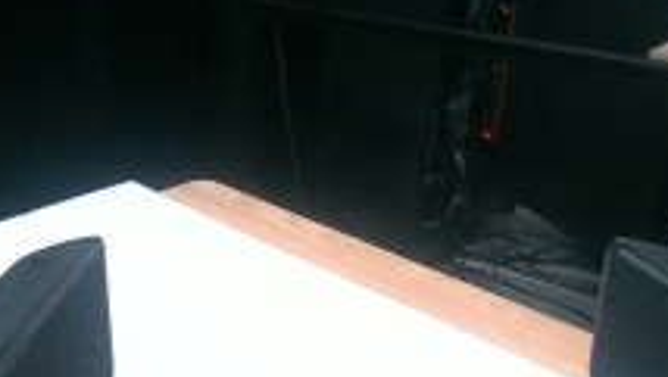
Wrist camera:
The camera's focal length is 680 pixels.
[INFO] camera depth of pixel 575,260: 206 centimeters
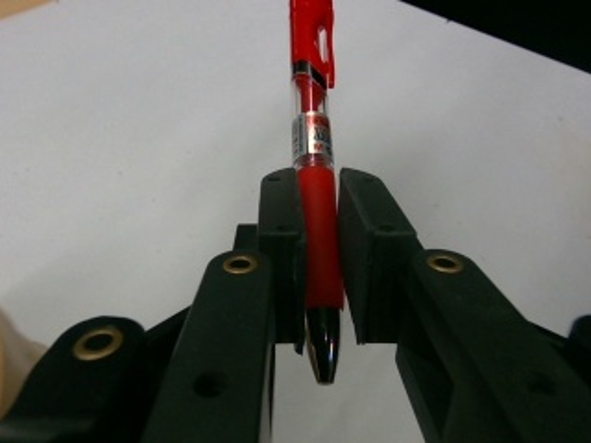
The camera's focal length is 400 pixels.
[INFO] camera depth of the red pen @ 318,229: 10 centimeters
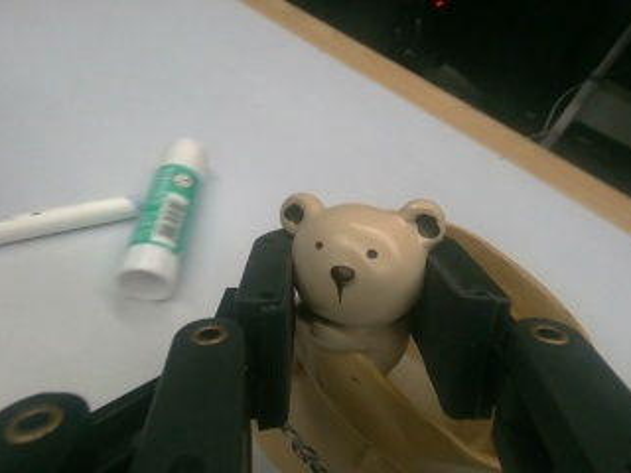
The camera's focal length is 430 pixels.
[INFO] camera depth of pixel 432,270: 7 centimeters
